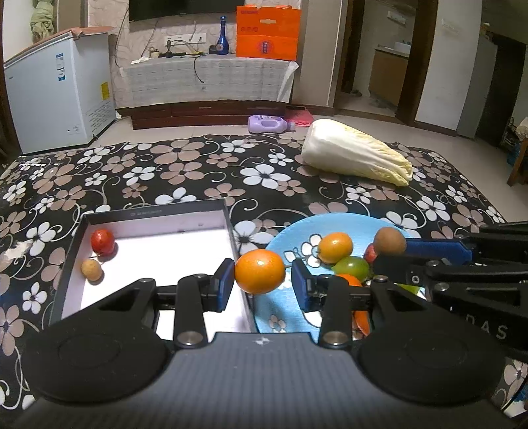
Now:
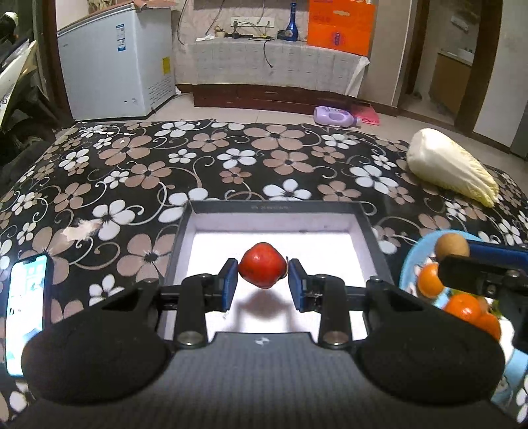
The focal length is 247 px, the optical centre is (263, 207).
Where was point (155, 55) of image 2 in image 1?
[93, 81]
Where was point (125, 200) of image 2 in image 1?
[49, 222]
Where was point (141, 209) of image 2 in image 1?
[60, 227]
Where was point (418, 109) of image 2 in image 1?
[357, 106]
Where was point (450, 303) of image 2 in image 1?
hidden
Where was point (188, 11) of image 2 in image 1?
[124, 35]
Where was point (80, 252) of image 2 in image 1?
[16, 268]
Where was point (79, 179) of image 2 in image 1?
[17, 208]
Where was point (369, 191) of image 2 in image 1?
[255, 188]
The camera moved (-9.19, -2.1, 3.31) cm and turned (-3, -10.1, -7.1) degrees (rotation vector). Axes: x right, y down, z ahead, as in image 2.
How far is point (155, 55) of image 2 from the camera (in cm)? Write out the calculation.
Same point in image 1: (93, 81)
Lens distortion: too large to triangulate
Depth by eye ≈ 144.3 cm
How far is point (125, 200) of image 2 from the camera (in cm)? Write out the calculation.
Same point in image 1: (49, 222)
Lens distortion: too large to triangulate
Depth by eye ≈ 29.1 cm
